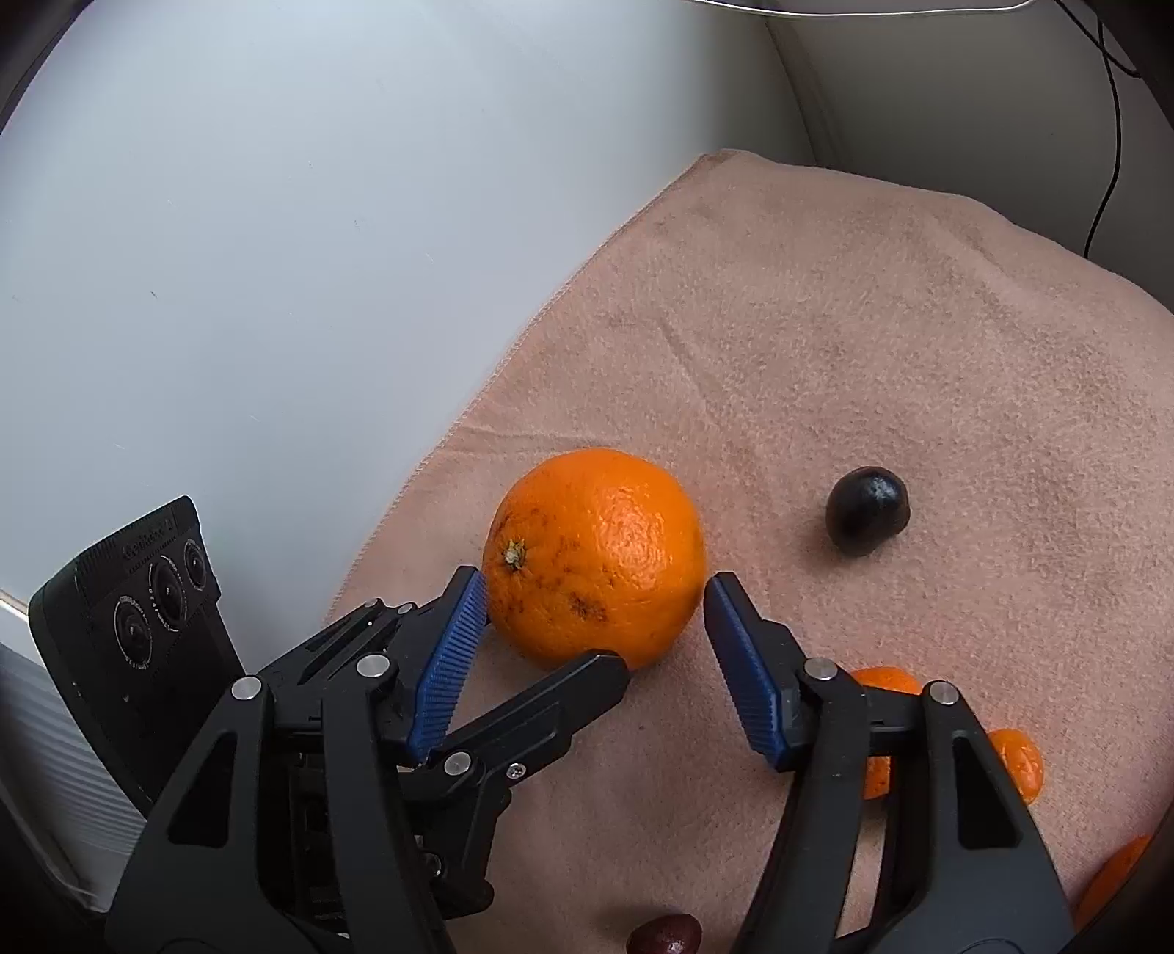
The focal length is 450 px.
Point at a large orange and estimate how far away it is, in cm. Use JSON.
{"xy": [593, 558], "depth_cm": 11.3}
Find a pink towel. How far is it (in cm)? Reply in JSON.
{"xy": [776, 329], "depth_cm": 16.8}
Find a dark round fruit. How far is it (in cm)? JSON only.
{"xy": [870, 498], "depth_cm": 10.7}
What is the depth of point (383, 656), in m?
0.076
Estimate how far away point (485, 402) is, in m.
0.235
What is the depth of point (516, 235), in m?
0.207
